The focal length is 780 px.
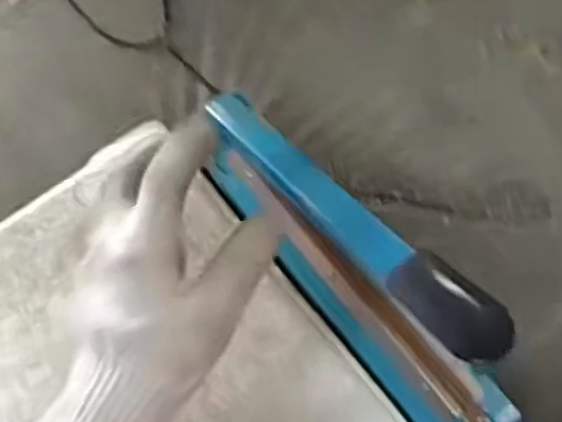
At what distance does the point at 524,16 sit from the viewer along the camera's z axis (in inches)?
32.74

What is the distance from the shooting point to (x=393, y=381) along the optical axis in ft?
2.069

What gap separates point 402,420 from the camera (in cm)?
61.8

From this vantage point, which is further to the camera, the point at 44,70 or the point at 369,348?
the point at 44,70

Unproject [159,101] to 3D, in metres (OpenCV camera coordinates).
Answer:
(-0.127, -0.115, 0.827)

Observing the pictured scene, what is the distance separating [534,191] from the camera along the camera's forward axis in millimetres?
746

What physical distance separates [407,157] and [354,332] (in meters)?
0.205

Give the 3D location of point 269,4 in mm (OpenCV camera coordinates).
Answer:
(-12, -223, 843)

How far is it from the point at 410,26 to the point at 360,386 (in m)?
0.396

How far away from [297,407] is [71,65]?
457mm

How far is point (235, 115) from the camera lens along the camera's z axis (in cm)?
68.0

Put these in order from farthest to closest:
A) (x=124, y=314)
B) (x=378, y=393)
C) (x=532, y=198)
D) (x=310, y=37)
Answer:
(x=310, y=37) → (x=532, y=198) → (x=378, y=393) → (x=124, y=314)

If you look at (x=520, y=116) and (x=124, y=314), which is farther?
(x=520, y=116)

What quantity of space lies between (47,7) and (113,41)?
9.4cm

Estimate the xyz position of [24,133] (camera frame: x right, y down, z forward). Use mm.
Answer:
(-268, -81, 830)

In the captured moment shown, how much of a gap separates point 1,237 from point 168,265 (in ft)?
1.257

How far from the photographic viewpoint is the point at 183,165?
38.3 centimetres

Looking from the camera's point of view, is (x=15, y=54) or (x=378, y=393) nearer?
(x=378, y=393)

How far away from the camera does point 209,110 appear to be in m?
0.692

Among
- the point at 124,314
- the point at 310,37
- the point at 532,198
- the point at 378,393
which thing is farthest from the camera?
the point at 310,37

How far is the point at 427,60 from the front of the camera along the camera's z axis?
80.4 cm

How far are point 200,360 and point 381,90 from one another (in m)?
0.477

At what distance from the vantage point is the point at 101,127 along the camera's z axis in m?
0.826
